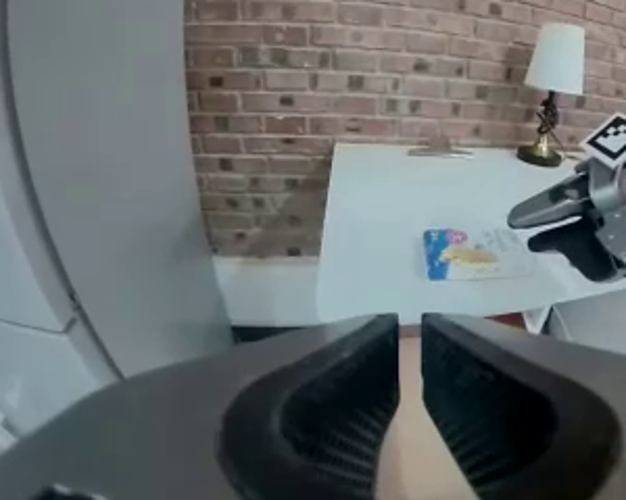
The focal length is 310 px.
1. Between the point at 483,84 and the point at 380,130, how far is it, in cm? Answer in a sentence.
The distance of the point at 380,130 from the point at 483,84 is about 32.4 centimeters.
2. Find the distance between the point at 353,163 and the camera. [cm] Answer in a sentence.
The point at 353,163 lies at roughly 70.9 centimeters from the camera.
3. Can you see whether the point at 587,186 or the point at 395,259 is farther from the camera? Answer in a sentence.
Measured from the camera, the farther of the point at 587,186 and the point at 395,259 is the point at 395,259.
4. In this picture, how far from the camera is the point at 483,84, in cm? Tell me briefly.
The point at 483,84 is at a depth of 68.5 centimeters.
